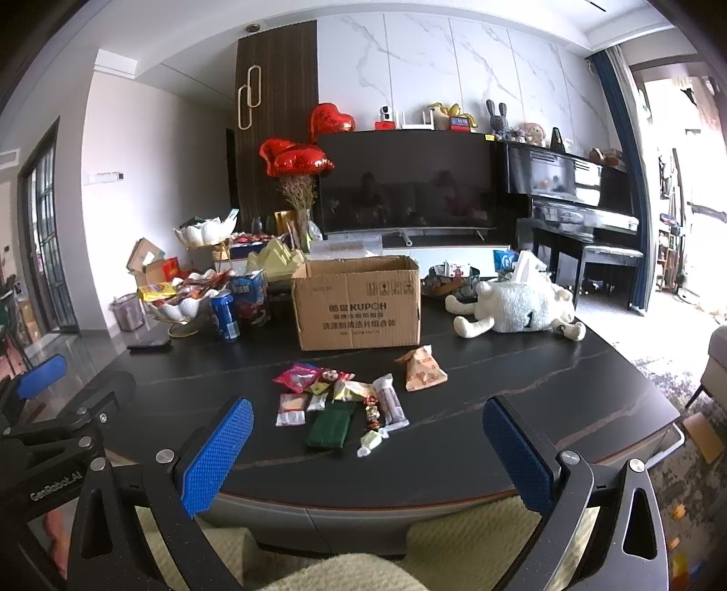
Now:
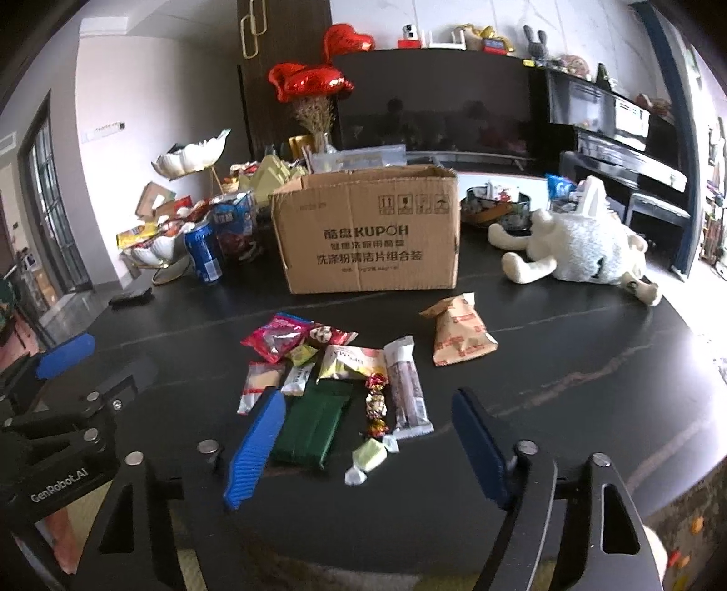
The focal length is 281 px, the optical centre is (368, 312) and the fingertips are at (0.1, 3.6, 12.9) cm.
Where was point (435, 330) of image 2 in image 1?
[406, 369]
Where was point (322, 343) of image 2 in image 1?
[332, 380]
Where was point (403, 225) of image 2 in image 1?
[383, 302]
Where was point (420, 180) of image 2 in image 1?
[394, 272]
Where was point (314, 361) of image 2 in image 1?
[328, 391]
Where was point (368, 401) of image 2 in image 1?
[367, 410]
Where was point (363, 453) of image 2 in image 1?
[367, 438]
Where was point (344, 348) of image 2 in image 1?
[348, 382]
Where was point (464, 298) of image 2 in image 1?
[424, 348]
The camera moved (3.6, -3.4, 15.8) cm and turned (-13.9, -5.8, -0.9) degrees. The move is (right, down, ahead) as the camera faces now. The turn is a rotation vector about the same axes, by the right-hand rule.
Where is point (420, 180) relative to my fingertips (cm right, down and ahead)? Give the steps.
Match in image 1: (394, 272)
Lens distortion: too large to triangulate
Depth by eye ≈ 28.3 cm
Right of the camera ≈ 5.8 cm
Down from the camera ≈ -14.7 cm
Offset = (right, down, depth) - fingertips = (5.8, -14.7, 28.3) - (0.1, 3.6, 12.9) = (5.7, -18.3, 15.4) cm
Would the fingertips close on that exact spot? no
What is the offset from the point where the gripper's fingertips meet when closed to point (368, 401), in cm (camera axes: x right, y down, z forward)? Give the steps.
Match in image 1: (367, 410)
Lens distortion: small
With the camera's turn undone = (367, 410) rotated by (13.9, 5.8, 0.9) degrees = (394, 339)
Shift in y = 339 - 401 = -62 px
Pixels from centre = 339 - 312 = 27 px
Depth = (focal length · move down - pixels from centre · move ahead) / shift = (281 · (-3.4) - 27 · 15.8) / (-62) = (-955.4 - 426.6) / (-62) = -1382 / (-62) = 22.3 cm
Right of the camera ≈ 0.1 cm
Down from the camera ≈ 7.3 cm
Offset = (right, down, depth) - fingertips = (0.1, 7.3, 22.3) - (0.1, 3.6, 12.9) = (0.0, 3.7, 9.4) cm
Would the fingertips close on that exact spot? no
